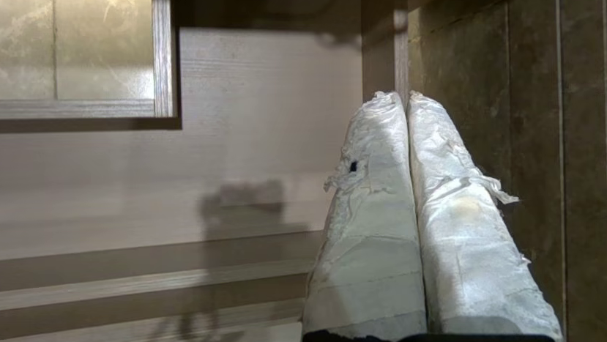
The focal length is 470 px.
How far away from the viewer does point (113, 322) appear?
45.2 cm

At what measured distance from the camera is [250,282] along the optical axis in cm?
52.8

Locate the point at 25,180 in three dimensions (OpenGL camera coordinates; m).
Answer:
(-0.313, -0.009, -0.581)

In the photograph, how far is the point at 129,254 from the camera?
58.8cm

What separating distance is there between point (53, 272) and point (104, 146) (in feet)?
0.491

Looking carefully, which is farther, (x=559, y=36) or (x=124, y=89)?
(x=124, y=89)

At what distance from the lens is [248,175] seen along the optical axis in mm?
635

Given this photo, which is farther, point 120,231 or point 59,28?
point 59,28

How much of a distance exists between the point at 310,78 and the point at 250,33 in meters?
0.098

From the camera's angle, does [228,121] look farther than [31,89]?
No

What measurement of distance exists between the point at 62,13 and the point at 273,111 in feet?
1.411

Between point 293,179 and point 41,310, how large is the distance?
30.9 cm

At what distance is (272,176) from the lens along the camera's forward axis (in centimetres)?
64.2

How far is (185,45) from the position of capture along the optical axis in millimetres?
606

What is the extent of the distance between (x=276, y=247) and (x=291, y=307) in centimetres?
12.1

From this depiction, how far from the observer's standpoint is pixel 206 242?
62.4 cm

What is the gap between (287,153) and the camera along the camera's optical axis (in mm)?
644

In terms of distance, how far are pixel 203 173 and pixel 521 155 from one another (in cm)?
39.1

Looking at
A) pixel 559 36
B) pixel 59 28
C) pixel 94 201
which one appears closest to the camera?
pixel 559 36

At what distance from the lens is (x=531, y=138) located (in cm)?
50.2

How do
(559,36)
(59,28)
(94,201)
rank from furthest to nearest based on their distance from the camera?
(59,28) → (94,201) → (559,36)

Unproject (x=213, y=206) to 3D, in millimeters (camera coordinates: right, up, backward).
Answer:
(-112, -44, -629)

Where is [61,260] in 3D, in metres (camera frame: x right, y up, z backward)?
(-0.268, -0.098, -0.573)
